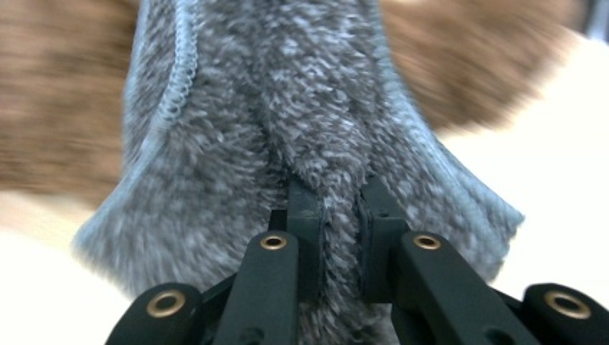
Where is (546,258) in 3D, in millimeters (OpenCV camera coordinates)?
(160, 57, 204)

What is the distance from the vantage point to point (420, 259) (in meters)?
0.065

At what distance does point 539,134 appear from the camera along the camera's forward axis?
25.0 centimetres

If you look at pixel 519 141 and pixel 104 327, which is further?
pixel 519 141

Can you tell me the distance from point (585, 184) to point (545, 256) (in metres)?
0.074

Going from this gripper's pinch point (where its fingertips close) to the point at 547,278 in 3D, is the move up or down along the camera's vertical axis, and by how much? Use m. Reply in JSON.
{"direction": "down", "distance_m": 0.061}

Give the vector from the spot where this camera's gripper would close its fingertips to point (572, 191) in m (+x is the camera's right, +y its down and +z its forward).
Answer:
(0.189, 0.008, 0.116)

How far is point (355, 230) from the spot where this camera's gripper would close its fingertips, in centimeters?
3.0

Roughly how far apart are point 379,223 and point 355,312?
0.028 metres

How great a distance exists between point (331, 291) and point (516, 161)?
0.221 meters

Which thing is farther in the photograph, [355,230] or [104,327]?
[104,327]

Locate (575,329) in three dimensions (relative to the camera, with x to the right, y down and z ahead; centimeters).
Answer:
(4.5, 2.6, 5.1)

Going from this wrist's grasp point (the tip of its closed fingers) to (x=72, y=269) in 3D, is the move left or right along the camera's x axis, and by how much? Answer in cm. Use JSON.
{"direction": "left", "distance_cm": 14.4}

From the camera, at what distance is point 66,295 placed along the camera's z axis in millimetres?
175

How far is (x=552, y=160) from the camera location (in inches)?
9.42

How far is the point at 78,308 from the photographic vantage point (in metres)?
0.172

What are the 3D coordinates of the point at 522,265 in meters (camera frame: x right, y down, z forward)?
(0.141, 0.060, 0.201)

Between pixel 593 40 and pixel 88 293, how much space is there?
18.69 inches

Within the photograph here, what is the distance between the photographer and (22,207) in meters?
0.195

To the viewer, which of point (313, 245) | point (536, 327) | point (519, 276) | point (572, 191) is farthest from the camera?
point (572, 191)

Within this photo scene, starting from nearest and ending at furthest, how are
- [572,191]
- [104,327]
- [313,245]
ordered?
[313,245], [104,327], [572,191]

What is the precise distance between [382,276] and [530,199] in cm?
20.4

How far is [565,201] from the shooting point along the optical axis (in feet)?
0.734

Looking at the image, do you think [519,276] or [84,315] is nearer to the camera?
[84,315]

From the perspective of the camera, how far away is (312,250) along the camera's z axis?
78 millimetres

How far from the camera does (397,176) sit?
0.328 feet

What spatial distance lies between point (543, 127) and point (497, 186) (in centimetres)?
7.8
